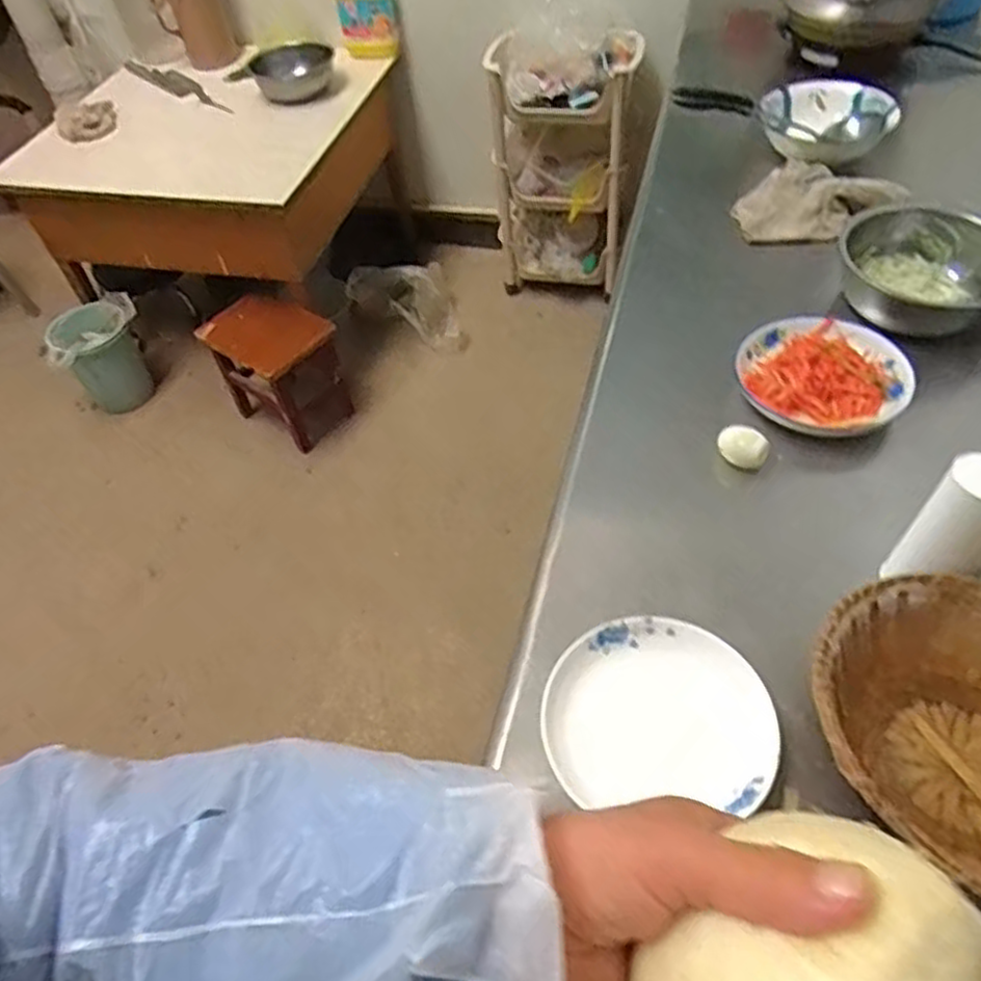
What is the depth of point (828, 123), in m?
1.151
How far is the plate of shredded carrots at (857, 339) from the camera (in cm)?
84.3
